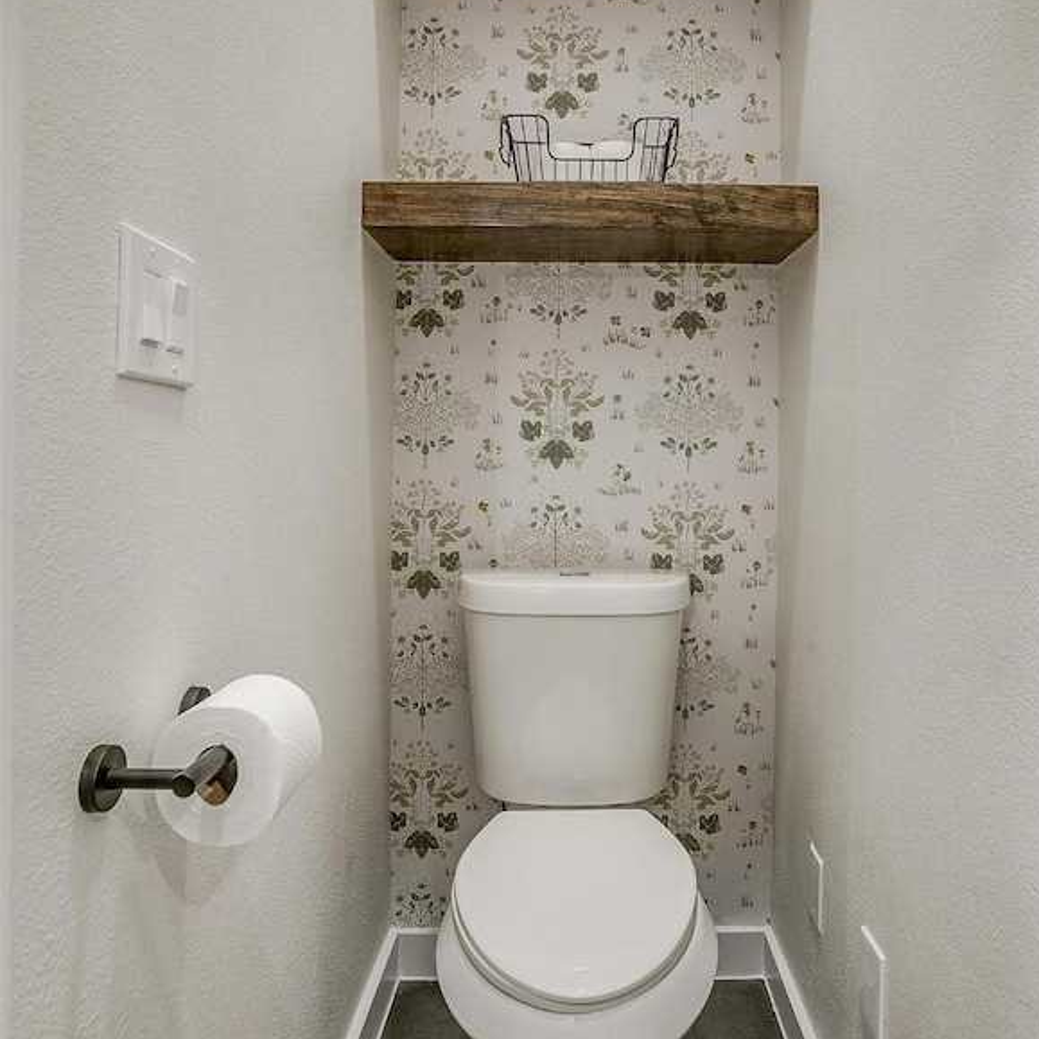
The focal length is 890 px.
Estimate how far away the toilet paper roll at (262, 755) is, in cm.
73.3
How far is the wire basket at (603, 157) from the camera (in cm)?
156.3
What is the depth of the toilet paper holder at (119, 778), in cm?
64.3
